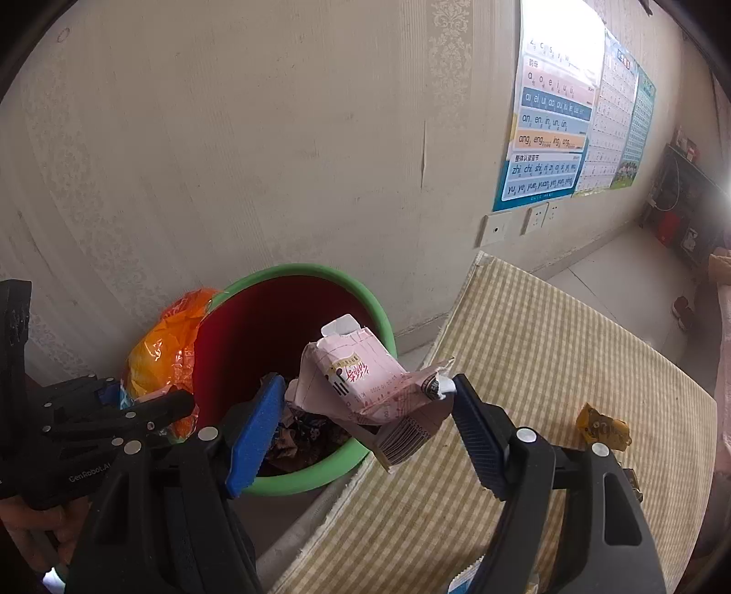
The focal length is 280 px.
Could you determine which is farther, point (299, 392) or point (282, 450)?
point (282, 450)

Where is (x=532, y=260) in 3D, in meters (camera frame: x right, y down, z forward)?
(0.552, -0.157, 0.803)

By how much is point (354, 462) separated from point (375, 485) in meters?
0.028

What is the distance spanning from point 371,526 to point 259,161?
0.396 metres

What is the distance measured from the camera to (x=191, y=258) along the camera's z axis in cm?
33.7

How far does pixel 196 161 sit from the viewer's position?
9.89 inches

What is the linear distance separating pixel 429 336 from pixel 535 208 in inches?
18.42

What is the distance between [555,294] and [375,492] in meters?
0.324

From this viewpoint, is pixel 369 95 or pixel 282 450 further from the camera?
pixel 282 450

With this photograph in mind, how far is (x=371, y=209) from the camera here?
0.420 metres

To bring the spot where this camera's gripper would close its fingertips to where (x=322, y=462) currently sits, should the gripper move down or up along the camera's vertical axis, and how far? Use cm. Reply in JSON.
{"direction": "down", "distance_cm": 7.8}

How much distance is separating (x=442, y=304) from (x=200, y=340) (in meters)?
0.586

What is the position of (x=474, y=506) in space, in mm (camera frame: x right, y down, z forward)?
(91, 166, 178)

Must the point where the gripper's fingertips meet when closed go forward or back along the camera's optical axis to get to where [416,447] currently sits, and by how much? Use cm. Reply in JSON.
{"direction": "back", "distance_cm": 2.2}

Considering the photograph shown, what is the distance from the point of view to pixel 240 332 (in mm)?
352

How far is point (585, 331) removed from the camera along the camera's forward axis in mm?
276

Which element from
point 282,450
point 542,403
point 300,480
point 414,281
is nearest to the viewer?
point 300,480

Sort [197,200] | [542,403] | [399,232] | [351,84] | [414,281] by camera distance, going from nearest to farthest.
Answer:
[542,403] → [351,84] → [197,200] → [399,232] → [414,281]

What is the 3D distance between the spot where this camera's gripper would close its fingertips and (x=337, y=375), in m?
0.029

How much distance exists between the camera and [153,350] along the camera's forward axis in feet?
0.443

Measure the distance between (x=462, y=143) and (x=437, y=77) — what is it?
0.129 meters

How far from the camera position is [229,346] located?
345 mm

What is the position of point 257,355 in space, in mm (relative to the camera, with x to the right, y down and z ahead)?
(-162, 71, 395)

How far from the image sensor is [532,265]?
0.830 metres

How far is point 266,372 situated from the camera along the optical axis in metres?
0.422

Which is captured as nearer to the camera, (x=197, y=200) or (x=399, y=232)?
(x=197, y=200)

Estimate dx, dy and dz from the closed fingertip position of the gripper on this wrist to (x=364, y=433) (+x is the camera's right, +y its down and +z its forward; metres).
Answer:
(-0.002, 0.020, -0.012)
